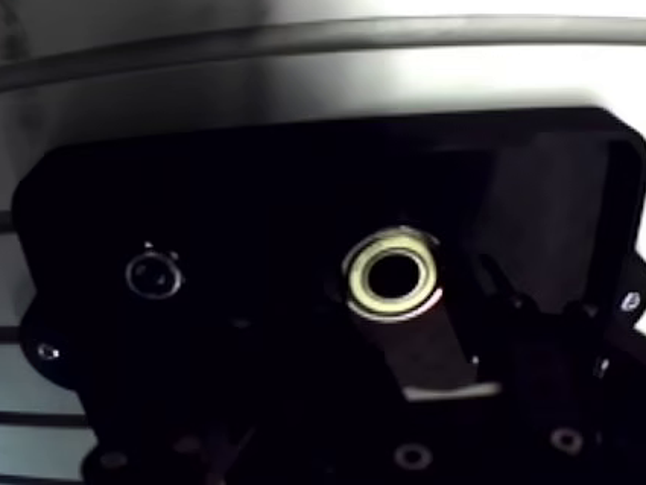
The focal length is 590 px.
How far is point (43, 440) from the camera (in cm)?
23.9
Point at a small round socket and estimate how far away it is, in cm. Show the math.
Position in the image: (152, 274)
Opposite edges: (133, 256), (172, 295)
Size in pixels = sqrt((172 - 133)^2 + (295 - 256)^2) = 55 px
Real size: about 1.7 cm
Depth = focal length * real size / size in pixels = 590 * 1.7 / 55 = 18.2 cm
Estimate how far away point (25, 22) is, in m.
0.15
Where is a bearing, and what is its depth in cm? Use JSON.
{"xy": [397, 271], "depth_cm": 17.8}
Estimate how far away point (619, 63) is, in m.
0.16
